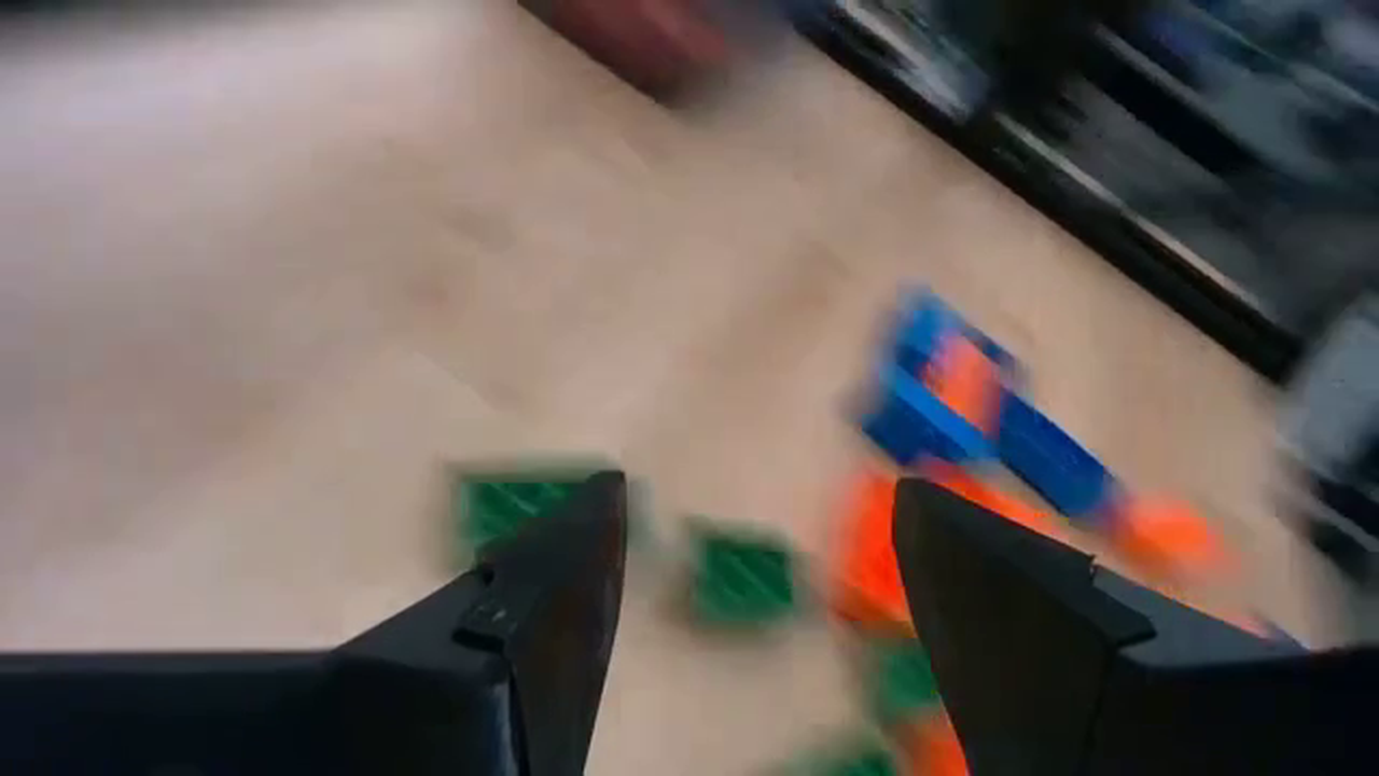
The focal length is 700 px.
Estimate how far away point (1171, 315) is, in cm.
65.0
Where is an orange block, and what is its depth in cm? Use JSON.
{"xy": [869, 602], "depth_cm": 28.4}
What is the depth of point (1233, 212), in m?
0.652
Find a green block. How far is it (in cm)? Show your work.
Pixel: (744, 574)
Edge pixels: (694, 575), (794, 575)
Size in pixels = 794 − 694 = 100 px
True size ≈ 3.8 cm
Distance from the camera = focal length × true size / size in pixels = 700 × 3.8 / 100 = 26.6 cm
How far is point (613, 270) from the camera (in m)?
0.362
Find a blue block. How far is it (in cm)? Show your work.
Pixel: (1050, 462)
Edge pixels: (1001, 419), (1100, 505)
Size in pixels = √((1100 − 1001)² + (505 − 419)²) = 131 px
True size ≈ 7.0 cm
Distance from the camera = focal length × true size / size in pixels = 700 × 7.0 / 131 = 37.4 cm
